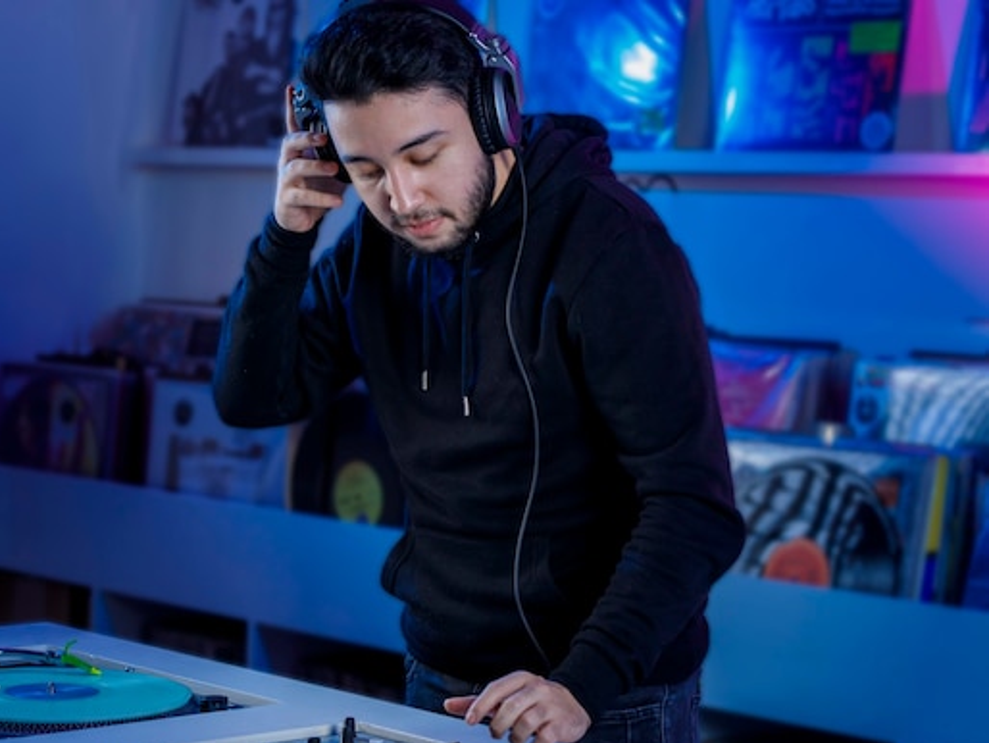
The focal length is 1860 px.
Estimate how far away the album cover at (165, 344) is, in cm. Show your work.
Opposite edges: (91, 330), (218, 343)
True size ≈ 26.6 cm
Size in the image = √((218 − 91)² + (343 − 330)²) = 128 px
Depth = focal length × true size ÷ size in the image = 1860 × 26.6 ÷ 128 = 386.5 cm
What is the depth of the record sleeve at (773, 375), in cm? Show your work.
Opposite edges: (715, 375), (848, 389)
True size ≈ 21.9 cm
Size in the image = √((848 − 715)² + (389 − 375)²) = 134 px
Depth = focal length × true size ÷ size in the image = 1860 × 21.9 ÷ 134 = 304.0 cm
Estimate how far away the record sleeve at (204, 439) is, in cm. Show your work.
Opposite edges: (147, 442), (287, 442)
True size ≈ 26.2 cm
Size in the image = 287 − 147 = 140 px
Depth = focal length × true size ÷ size in the image = 1860 × 26.2 ÷ 140 = 348.1 cm
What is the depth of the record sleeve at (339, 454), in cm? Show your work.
Opposite edges: (356, 382), (356, 522)
True size ≈ 24.8 cm
Size in the image = 522 − 382 = 140 px
Depth = focal length × true size ÷ size in the image = 1860 × 24.8 ÷ 140 = 329.5 cm
